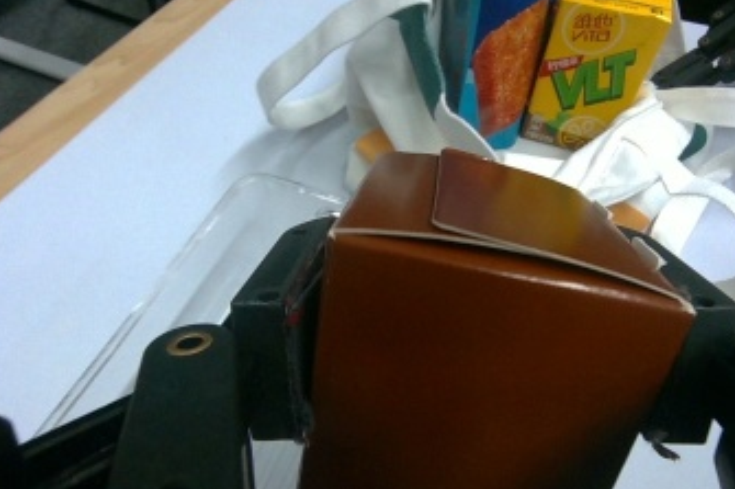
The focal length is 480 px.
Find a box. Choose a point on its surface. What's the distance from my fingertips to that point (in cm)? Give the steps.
Where the fingertips would meet: at (461, 250), depth ≈ 11.2 cm
Box: at (611, 27), depth ≈ 27.6 cm
Ahead = object depth - fingertip depth = 27.6 - 11.2 = 16.4 cm
Right of the fingertips ≈ 10.2 cm
Down from the fingertips ≈ -12.7 cm
Distance = √(ahead² + right² + down²) = √(16.4² + 10.2² + (-12.7)²) = 23.1 cm
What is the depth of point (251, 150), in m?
0.34
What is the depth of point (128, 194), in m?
0.31
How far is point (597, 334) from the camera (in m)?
0.07
